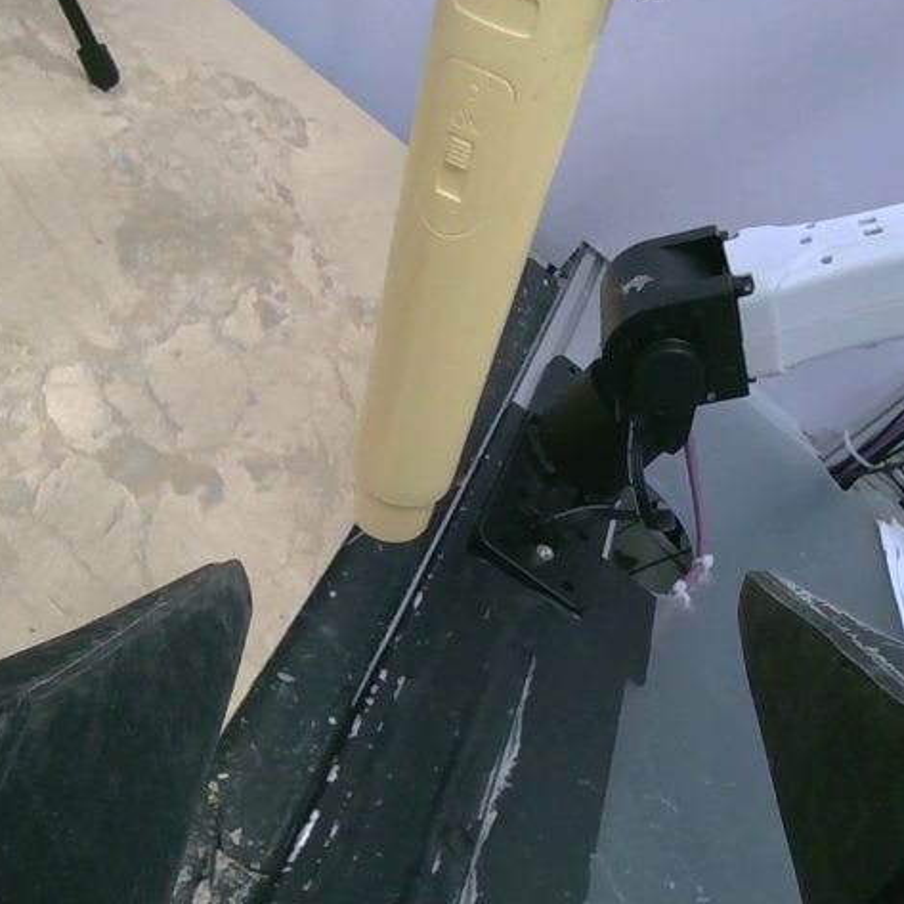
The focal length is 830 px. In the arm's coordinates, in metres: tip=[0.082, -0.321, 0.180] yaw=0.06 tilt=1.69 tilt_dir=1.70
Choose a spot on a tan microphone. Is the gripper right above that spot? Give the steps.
Tan microphone: at (513, 33)
Going straight down, the gripper lands at: (179, 900)
Gap right in the picture ≈ -0.039 m (as if seen from straight overhead; perspective puts the point's pixel right of the landing spot)
Gap up in the picture ≈ 0.075 m
Picture right, in the arm's axes = (cos(yaw), sin(yaw)) = (cos(0.06), sin(0.06)) = (0.998, 0.060)
Picture up, in the arm's axes = (-sin(yaw), cos(yaw)) = (-0.060, 0.998)
Move = gap right · picture right + gap up · picture up = -0.039 · (0.998, 0.060) + 0.075 · (-0.060, 0.998) = (-0.043, 0.073) m
Target = tip + move = (0.082, -0.321) + (-0.043, 0.073) = (0.039, -0.248) m
Distance to move = √((-0.043)² + 0.073²) = 0.085 m
Lined up (within 0.02 m)? 0.085 ≥ 0.02, so no
